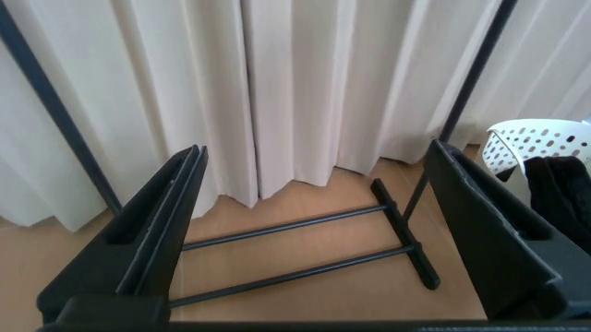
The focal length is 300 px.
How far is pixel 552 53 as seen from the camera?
98.2 centimetres

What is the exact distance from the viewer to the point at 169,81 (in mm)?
715

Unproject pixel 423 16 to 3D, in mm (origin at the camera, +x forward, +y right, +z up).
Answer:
(834, 363, 419)

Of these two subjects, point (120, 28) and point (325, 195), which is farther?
point (325, 195)

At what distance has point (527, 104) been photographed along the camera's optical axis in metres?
1.144

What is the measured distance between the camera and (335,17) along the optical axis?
0.709 m

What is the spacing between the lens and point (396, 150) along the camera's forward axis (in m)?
1.173

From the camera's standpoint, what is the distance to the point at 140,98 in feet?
2.436

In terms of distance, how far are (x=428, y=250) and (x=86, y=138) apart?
1.046 metres

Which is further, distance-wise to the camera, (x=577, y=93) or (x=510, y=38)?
(x=577, y=93)

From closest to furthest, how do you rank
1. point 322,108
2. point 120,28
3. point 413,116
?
1. point 120,28
2. point 322,108
3. point 413,116

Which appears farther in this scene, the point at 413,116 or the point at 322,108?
the point at 413,116

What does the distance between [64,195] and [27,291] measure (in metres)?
0.284

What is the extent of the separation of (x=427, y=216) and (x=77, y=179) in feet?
3.721

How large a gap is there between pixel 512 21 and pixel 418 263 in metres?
0.749

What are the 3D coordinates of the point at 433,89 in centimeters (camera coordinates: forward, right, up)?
(96.1, 44.9, 24.6)

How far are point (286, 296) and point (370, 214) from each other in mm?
408

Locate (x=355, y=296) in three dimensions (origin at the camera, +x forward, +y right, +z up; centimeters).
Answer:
(85.2, 17.9, -36.8)

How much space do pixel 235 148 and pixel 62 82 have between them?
1.414 feet

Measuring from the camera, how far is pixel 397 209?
1.030 m

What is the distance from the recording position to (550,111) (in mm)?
1195

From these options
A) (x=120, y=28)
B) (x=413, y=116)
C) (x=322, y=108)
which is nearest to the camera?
(x=120, y=28)

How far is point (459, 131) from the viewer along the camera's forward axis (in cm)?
113.9
